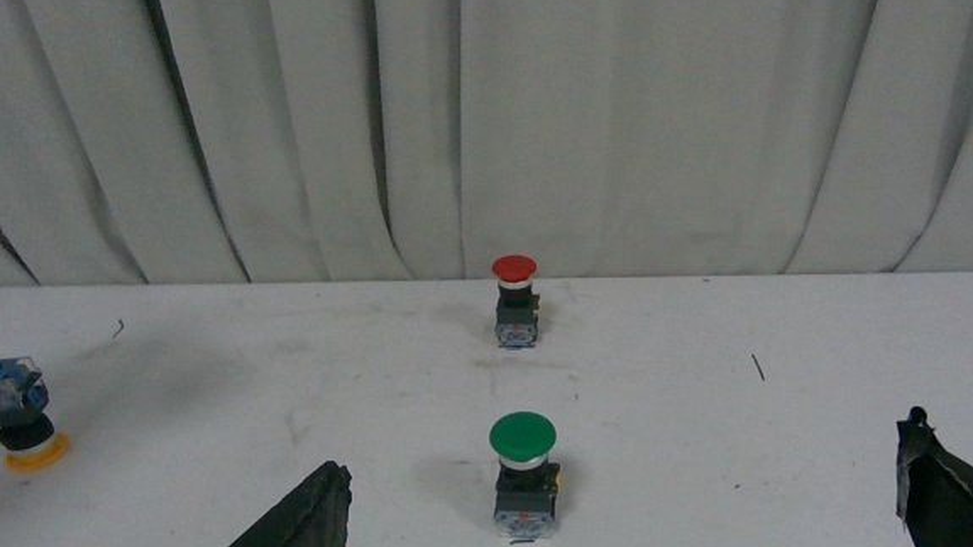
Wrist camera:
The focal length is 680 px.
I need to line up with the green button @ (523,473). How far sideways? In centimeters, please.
left: 2 cm
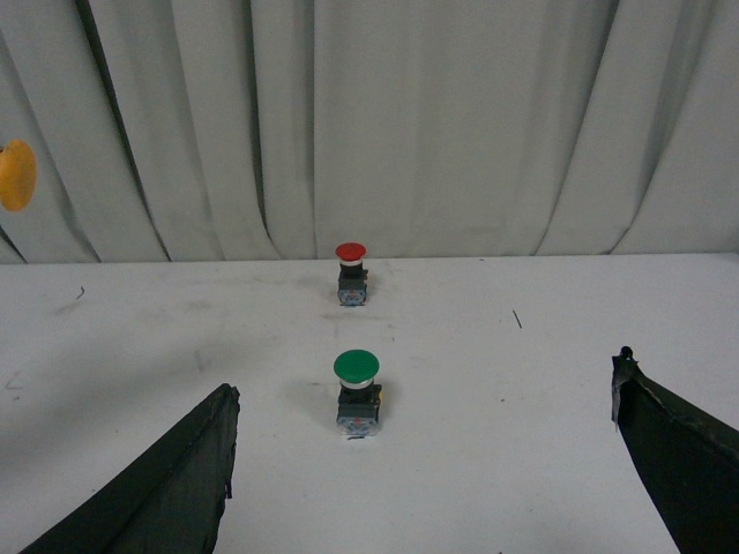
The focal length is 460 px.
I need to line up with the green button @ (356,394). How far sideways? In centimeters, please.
left: 2 cm
